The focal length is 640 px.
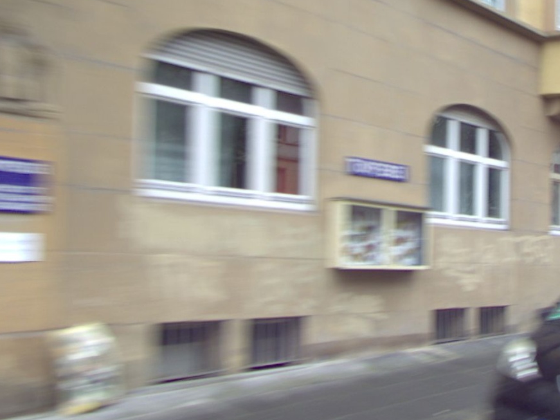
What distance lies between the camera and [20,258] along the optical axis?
532 centimetres

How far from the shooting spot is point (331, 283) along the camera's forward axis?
7.36 meters

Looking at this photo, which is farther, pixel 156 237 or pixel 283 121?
pixel 283 121

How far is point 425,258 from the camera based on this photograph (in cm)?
814

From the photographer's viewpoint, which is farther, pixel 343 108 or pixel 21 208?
pixel 343 108

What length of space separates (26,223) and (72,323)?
92 cm

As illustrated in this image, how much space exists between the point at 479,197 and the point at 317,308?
3549 millimetres

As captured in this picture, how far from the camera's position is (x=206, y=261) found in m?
6.45

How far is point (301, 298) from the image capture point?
23.3ft

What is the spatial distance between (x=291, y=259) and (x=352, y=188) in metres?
1.20

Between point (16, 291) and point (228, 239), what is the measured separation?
2.03m

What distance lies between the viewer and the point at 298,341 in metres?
7.28

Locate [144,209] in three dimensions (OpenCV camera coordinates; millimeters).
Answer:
(-1217, 3, 6133)

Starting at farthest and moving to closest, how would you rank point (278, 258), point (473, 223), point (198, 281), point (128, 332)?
point (473, 223) → point (278, 258) → point (198, 281) → point (128, 332)

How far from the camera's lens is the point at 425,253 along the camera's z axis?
321 inches

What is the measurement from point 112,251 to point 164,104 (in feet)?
5.50

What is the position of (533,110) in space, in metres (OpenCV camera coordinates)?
(4.13, -1.57, 10.03)

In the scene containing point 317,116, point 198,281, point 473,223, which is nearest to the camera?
point 198,281

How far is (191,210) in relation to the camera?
639cm

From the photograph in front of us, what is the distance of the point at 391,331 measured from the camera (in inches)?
310

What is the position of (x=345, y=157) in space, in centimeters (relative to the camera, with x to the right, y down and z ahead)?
(79, -59, 758)

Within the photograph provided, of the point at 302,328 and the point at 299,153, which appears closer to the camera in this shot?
the point at 302,328

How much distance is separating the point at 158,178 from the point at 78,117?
1.04 meters
